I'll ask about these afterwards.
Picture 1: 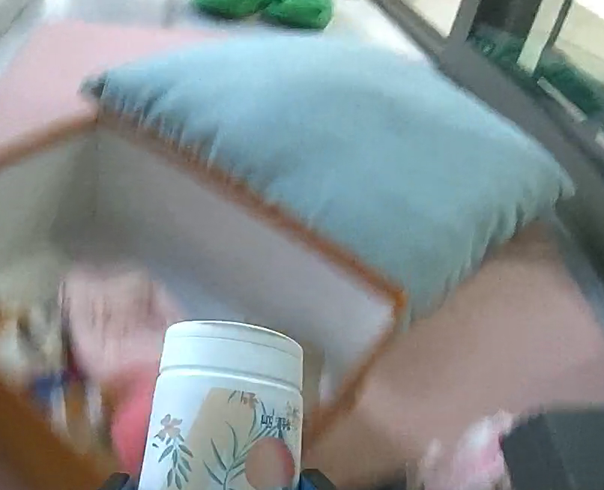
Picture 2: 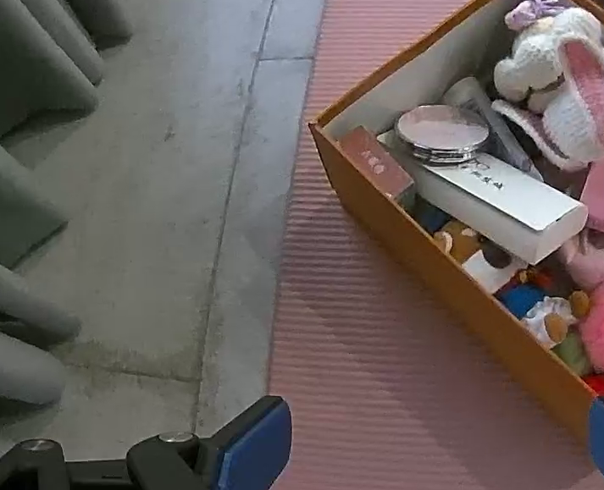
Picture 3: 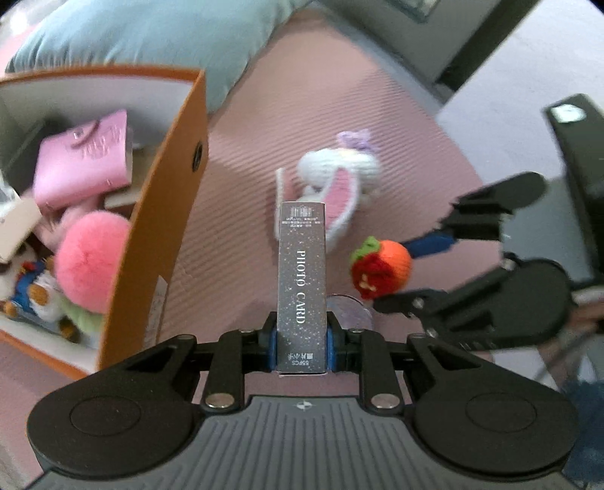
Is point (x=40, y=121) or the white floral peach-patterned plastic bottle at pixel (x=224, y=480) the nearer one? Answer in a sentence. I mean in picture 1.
Comparing how far point (x=40, y=121) and the white floral peach-patterned plastic bottle at pixel (x=224, y=480) are from the camera, the nearer is the white floral peach-patterned plastic bottle at pixel (x=224, y=480).

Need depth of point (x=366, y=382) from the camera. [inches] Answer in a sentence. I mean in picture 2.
The distance between the lens and point (x=366, y=382) is 17.8 in.

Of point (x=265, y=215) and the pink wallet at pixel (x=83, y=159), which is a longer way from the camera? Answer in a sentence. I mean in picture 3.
Of point (x=265, y=215) and the pink wallet at pixel (x=83, y=159), the more distant from the viewpoint is point (x=265, y=215).

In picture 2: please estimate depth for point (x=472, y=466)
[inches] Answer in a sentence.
Point (x=472, y=466) sits 16.5 in from the camera.

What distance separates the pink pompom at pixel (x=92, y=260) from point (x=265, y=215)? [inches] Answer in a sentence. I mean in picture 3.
Measured in 3D, the distance from the pink pompom at pixel (x=92, y=260) to point (x=265, y=215) is 6.4 in.

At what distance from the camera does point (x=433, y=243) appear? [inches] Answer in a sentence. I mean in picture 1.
Measured from the camera, point (x=433, y=243) is 17.9 in away.

